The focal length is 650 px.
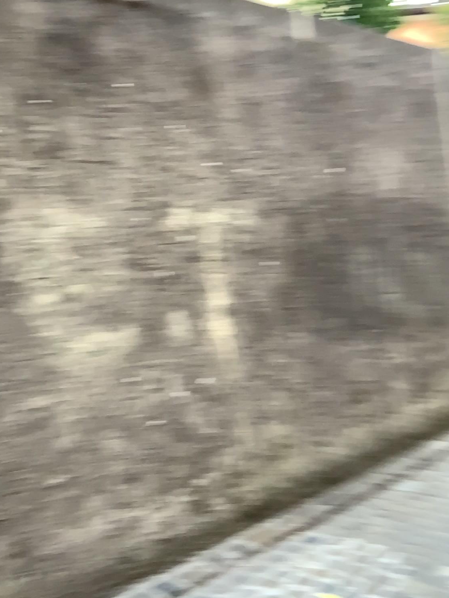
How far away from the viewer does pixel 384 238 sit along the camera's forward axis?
4.27 metres

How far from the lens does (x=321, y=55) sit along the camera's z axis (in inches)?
151

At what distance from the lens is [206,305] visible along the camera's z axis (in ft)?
10.1

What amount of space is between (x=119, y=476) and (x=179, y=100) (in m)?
1.72

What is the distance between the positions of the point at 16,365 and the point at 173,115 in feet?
4.48

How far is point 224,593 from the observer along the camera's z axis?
2.59 meters

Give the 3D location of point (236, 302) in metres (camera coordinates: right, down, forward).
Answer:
(0.06, 0.02, 3.22)

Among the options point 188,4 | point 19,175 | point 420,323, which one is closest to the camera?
point 19,175

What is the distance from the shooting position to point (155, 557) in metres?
2.75

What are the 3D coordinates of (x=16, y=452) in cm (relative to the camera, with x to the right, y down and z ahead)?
(-75, 56, 234)

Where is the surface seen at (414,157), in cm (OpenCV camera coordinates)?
(136, -101, 461)

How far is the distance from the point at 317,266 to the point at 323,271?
0.21 ft

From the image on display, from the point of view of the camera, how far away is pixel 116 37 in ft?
9.14

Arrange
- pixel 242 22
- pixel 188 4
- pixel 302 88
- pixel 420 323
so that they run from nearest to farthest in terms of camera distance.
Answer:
pixel 188 4
pixel 242 22
pixel 302 88
pixel 420 323

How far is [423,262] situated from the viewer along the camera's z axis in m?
4.65

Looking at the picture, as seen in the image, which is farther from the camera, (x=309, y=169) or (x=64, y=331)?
(x=309, y=169)

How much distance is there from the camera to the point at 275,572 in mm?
2743

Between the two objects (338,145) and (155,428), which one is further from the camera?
(338,145)

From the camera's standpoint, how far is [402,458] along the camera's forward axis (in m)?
4.05

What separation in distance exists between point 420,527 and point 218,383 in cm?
120

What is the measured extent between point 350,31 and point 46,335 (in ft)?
9.45

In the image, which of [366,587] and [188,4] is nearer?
[366,587]

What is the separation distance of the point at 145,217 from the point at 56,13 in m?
0.88
